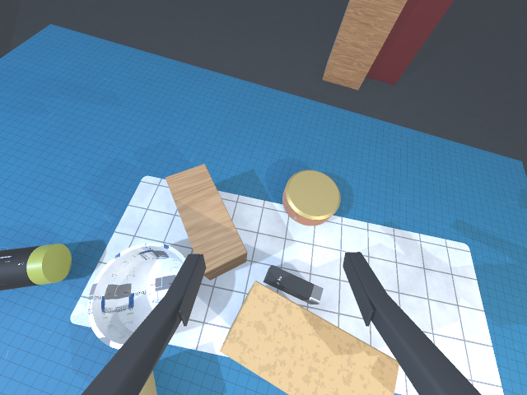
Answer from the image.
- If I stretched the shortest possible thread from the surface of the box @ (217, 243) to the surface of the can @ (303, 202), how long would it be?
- about 0.088 m
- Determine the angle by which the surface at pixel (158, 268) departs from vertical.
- about 90 degrees
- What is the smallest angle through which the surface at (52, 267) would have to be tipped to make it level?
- about 90 degrees
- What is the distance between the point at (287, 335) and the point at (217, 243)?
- about 0.136 m
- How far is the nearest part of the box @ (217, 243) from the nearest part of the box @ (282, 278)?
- about 0.032 m
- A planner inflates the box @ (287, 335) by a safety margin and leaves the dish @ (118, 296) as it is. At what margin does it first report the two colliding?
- about 0.050 m
